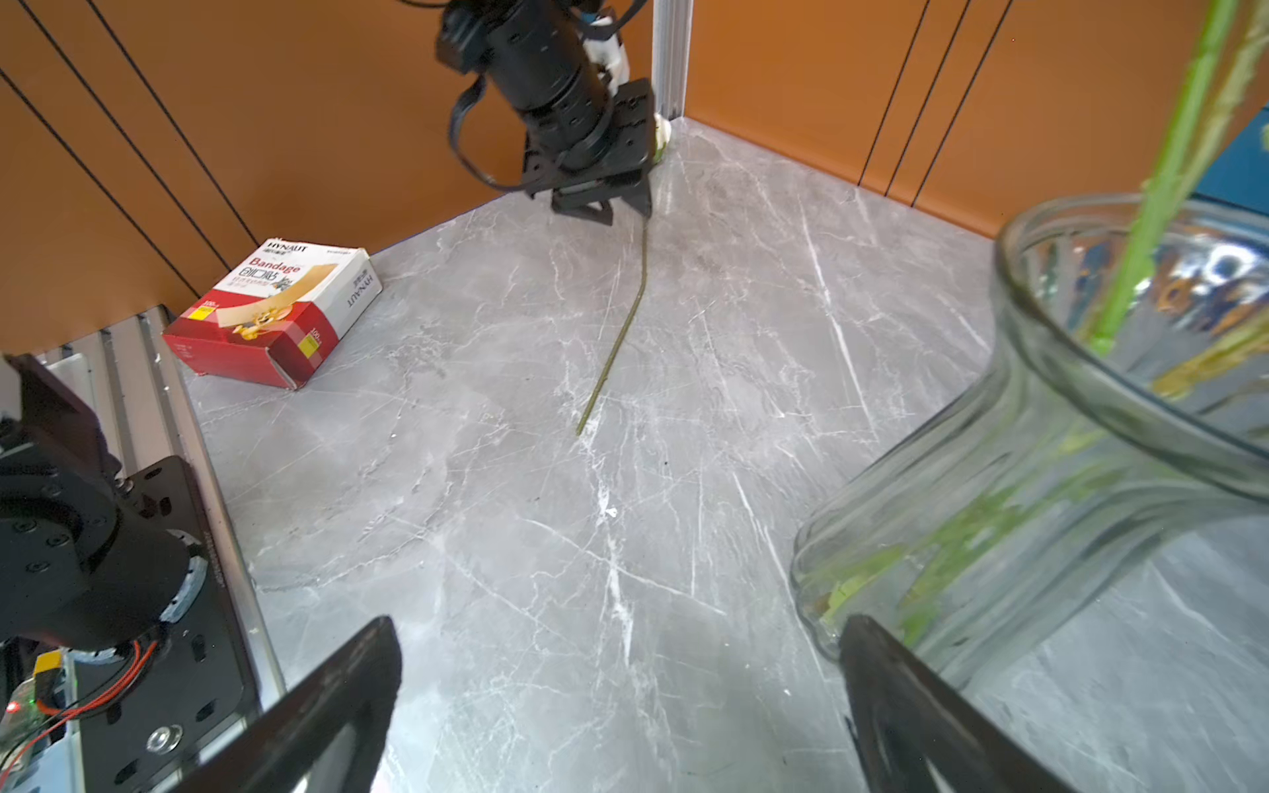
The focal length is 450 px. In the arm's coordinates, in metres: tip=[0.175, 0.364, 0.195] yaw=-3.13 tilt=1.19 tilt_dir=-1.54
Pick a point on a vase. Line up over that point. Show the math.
Vase: pixel (1086, 455)
Where the gripper would land: (629, 736)
Offset right in the picture ≈ 0.119 m
Offset up in the picture ≈ 0.036 m
Picture right, in the arm's axes = (cos(yaw), sin(yaw)) = (cos(-3.13), sin(-3.13)) = (-1.000, -0.012)
Picture up, in the arm's axes = (-sin(yaw), cos(yaw)) = (0.012, -1.000)
Move = offset right × picture right + offset up × picture up = 0.119 × (-1.000, -0.012) + 0.036 × (0.012, -1.000) = (-0.119, -0.037) m
Target = tip + move = (0.175, 0.364) + (-0.119, -0.037) = (0.056, 0.327) m
Length of the move = √((-0.119)² + (-0.037)²) = 0.125 m
Lined up before the move (within 0.02 m)? 0.125 ≥ 0.02, so no
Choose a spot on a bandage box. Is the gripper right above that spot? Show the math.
Bandage box: pixel (266, 326)
Where the gripper would land: (629, 736)
Offset right in the picture ≈ -0.289 m
Offset up in the picture ≈ 0.252 m
Picture right, in the arm's axes = (cos(yaw), sin(yaw)) = (cos(-3.13), sin(-3.13)) = (-1.000, -0.012)
Picture up, in the arm's axes = (-sin(yaw), cos(yaw)) = (0.012, -1.000)
Move = offset right × picture right + offset up × picture up = -0.289 × (-1.000, -0.012) + 0.252 × (0.012, -1.000) = (0.292, -0.249) m
Target = tip + move = (0.175, 0.364) + (0.292, -0.249) = (0.467, 0.115) m
Length of the move = √(0.292² + (-0.249)²) = 0.384 m
Lined up (within 0.02 m)? 0.384 ≥ 0.02, so no
